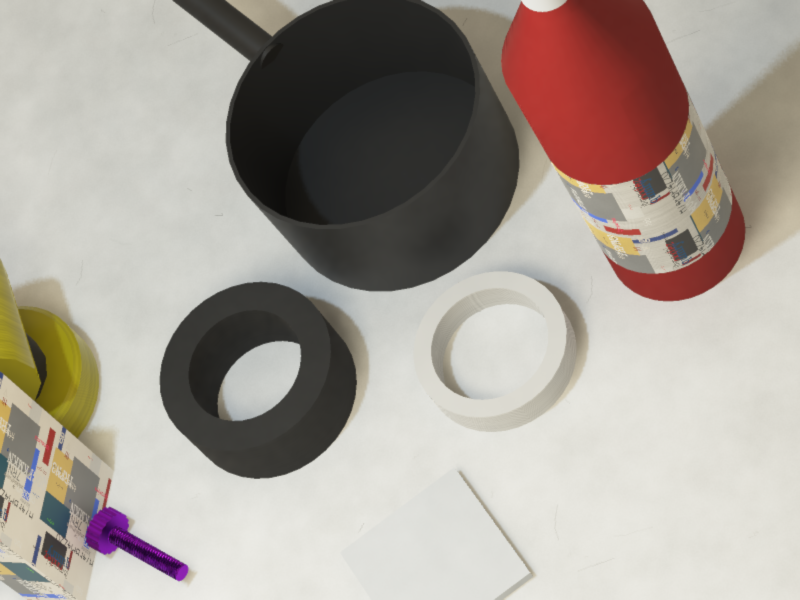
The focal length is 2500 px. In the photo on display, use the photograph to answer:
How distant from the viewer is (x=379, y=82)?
5.521 ft

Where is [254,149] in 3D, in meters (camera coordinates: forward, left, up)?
(1.627, 0.095, 0.098)

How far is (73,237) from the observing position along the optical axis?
67.56 inches

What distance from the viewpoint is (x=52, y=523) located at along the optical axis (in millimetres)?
1547

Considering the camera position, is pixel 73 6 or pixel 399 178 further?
pixel 73 6

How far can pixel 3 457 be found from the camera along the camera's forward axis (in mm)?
1491

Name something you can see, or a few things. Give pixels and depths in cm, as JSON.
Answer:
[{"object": "bolt", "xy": [117, 535], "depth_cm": 157.9}]

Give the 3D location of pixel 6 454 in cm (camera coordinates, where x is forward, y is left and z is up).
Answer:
(149.5, 23.5, -9.2)

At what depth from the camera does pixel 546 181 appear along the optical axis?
5.285 ft

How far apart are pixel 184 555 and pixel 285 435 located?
10.9cm

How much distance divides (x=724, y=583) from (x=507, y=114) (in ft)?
1.193

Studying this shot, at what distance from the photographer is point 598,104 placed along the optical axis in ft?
4.400

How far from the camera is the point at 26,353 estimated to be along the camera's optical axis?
61.55 inches

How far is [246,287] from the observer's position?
1.593m

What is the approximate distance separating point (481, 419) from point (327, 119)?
10.54 inches

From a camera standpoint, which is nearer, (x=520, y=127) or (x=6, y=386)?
(x=6, y=386)

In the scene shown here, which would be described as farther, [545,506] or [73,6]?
[73,6]

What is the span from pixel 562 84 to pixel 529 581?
32.5 centimetres
